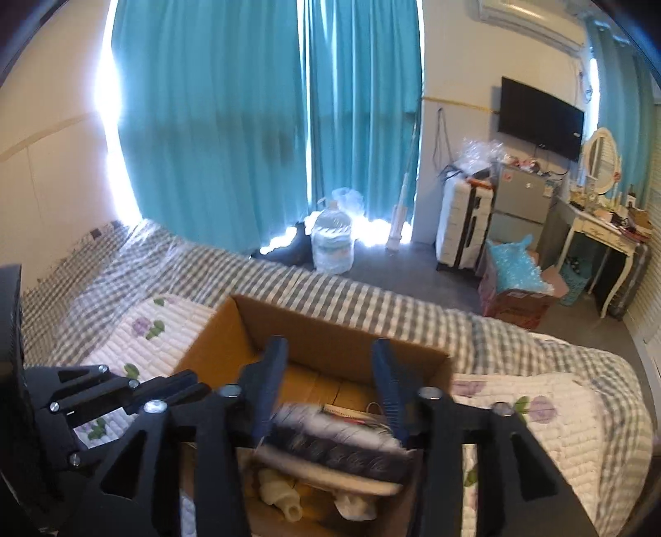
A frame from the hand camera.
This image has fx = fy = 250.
Distance between the point at (422, 127) and the point at (316, 301) please
I need it in centimeters. Digits only.
Answer: 174
distance camera the point at (422, 127)
I need it in centimeters. Digits only.
Answer: 153
Report the point-to-point distance between the point at (342, 222) and the point at (432, 215). I need it in centimeters. Digits only.
Answer: 82
Which is closer to the camera if you compare the point at (337, 206) and the point at (432, 215)?
Answer: point at (337, 206)
distance from camera to the point at (138, 280)? I need it in centimeters. Digits only.
Answer: 45
Would you say the point at (342, 222) or the point at (184, 307) is farther from the camera?
Answer: point at (342, 222)
